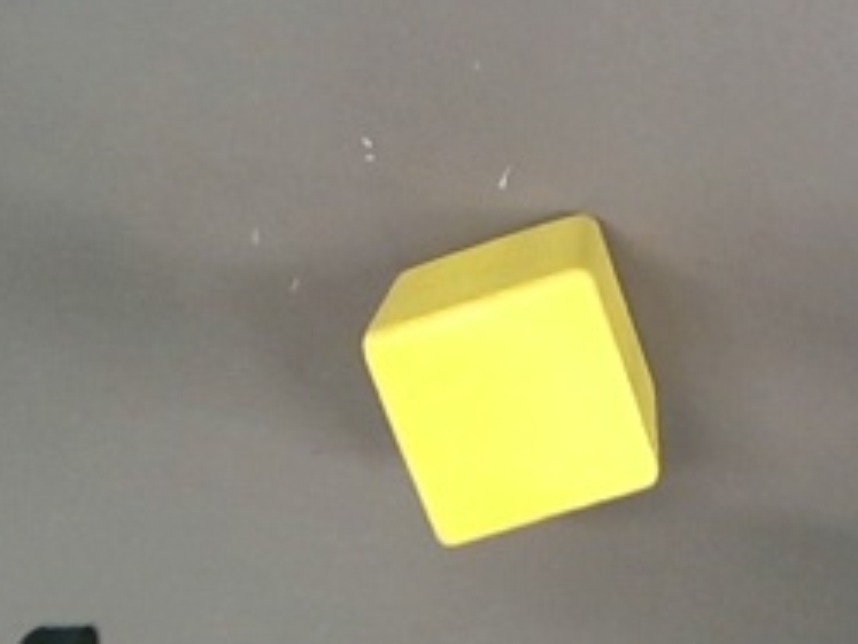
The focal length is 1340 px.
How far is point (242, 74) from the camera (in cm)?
30.6
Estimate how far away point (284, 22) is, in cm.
30.3
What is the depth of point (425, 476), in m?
0.274
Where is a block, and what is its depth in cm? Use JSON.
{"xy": [504, 359], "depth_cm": 26.8}
